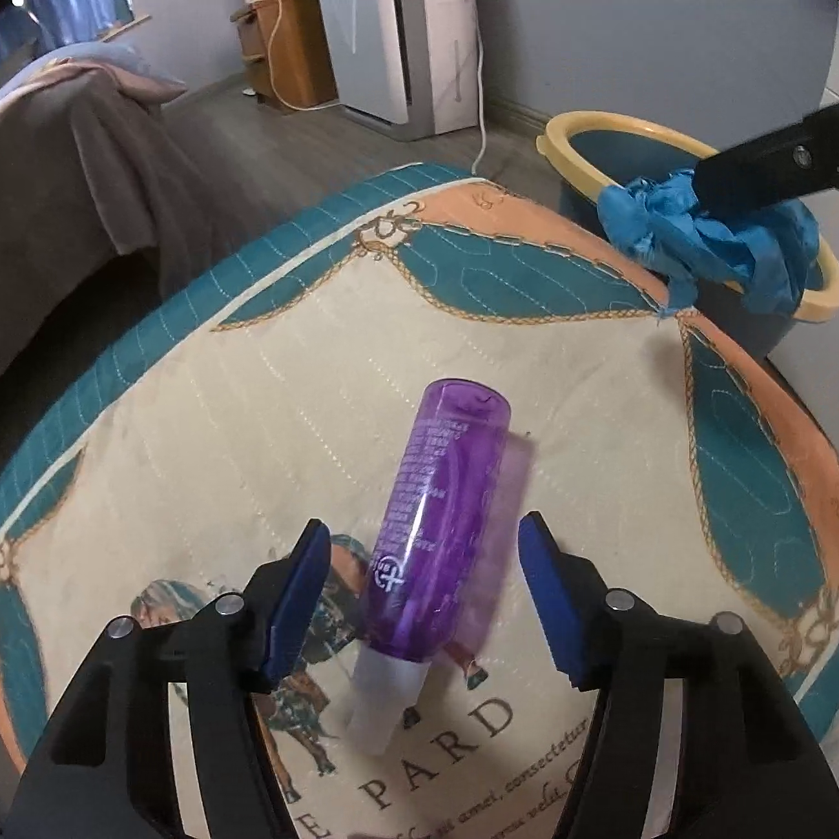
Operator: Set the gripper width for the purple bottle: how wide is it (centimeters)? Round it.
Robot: 3 centimetres
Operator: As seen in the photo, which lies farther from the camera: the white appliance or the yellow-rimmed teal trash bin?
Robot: the white appliance
